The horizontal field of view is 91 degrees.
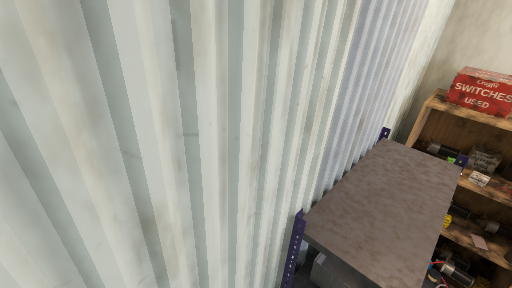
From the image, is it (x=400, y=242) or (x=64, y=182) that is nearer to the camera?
(x=64, y=182)

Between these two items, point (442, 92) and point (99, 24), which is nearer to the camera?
point (99, 24)

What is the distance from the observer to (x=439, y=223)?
789mm

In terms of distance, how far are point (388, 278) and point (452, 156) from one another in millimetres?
1472

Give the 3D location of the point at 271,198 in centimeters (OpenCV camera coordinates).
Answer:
(3.6, 12.7, 59.1)

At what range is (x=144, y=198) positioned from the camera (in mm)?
302

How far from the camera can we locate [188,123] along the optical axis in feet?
1.02

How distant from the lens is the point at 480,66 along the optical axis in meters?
1.57

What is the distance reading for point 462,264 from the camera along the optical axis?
1929 mm

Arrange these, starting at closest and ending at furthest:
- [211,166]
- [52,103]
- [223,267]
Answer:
[52,103]
[211,166]
[223,267]

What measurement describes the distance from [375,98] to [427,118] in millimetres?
1282

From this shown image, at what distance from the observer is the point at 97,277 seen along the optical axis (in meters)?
0.29

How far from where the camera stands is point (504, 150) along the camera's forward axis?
1631 millimetres

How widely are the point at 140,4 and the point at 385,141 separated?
1221 millimetres

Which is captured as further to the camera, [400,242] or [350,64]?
[400,242]

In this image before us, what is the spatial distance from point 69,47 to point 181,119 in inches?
5.11

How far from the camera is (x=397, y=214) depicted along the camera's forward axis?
0.81m

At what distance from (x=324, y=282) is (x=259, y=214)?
58.3 cm

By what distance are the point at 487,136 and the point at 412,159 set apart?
40.77 inches

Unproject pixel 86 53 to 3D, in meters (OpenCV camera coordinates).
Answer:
(-0.138, -0.074, 0.206)

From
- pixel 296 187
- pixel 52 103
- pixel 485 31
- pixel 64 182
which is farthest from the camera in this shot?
pixel 485 31

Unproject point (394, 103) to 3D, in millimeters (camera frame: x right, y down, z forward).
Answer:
(779, -228, 1424)

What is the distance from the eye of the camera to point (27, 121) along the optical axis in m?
0.19
